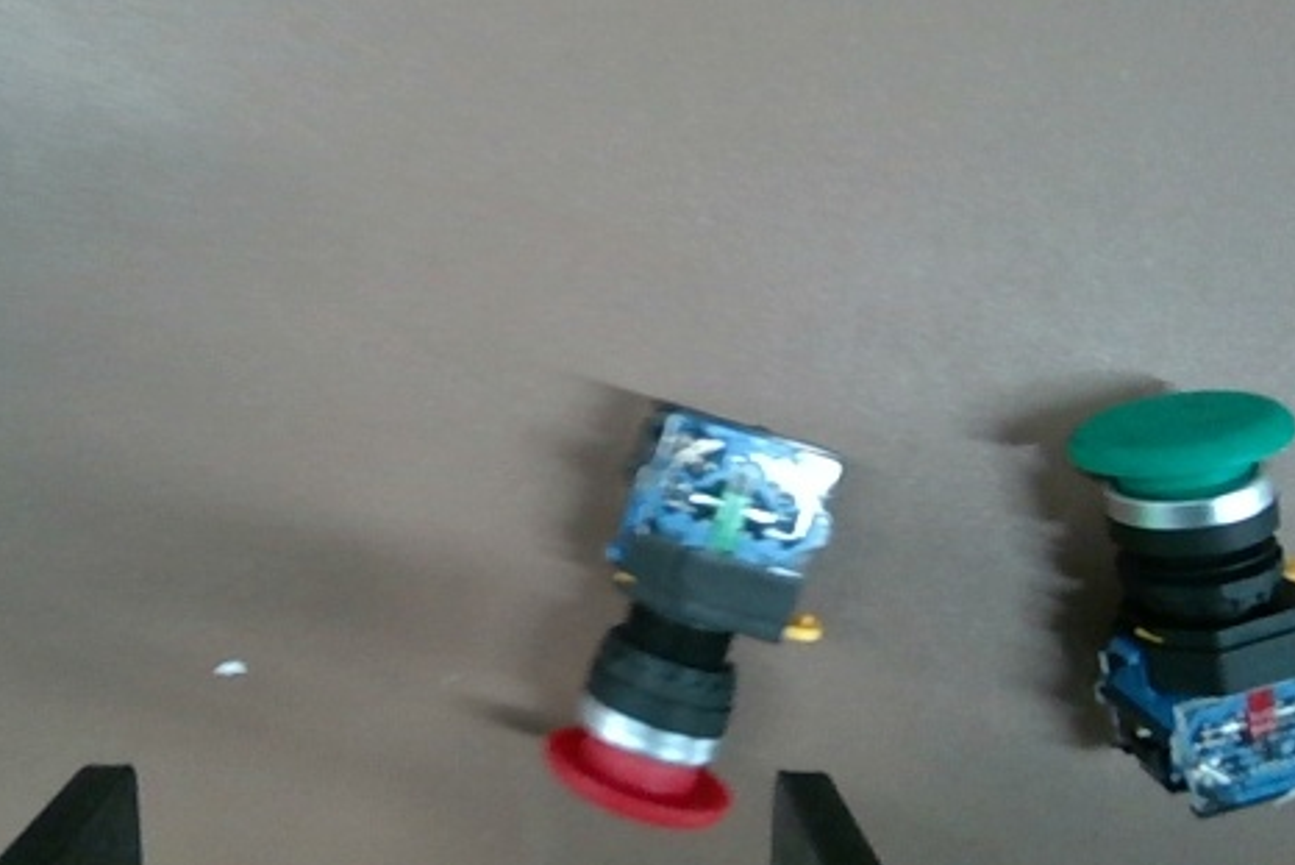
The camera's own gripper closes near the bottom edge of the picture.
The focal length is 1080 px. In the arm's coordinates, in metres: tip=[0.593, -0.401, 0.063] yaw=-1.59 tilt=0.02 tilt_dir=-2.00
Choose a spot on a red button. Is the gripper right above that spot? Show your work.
Red button: at (698, 588)
Going straight down, the gripper lands at: (472, 685)
Error right in the image ≈ 0.043 m
Error up in the image ≈ 0.029 m
Image right, in the arm's axes = (cos(yaw), sin(yaw)) = (cos(-1.59), sin(-1.59)) = (-0.019, -1.000)
Image up, in the arm's axes = (-sin(yaw), cos(yaw)) = (1.000, -0.019)
Move = error right × image right + error up × image up = 0.043 × (-0.019, -1.000) + 0.029 × (1.000, -0.019) = (0.028, -0.044) m
Target = tip + move = (0.593, -0.401) + (0.028, -0.044) = (0.621, -0.445) m
Distance to move = √(0.028² + (-0.044)²) = 0.052 m
Lined up (within 0.02 m)? 0.052 ≥ 0.02, so no
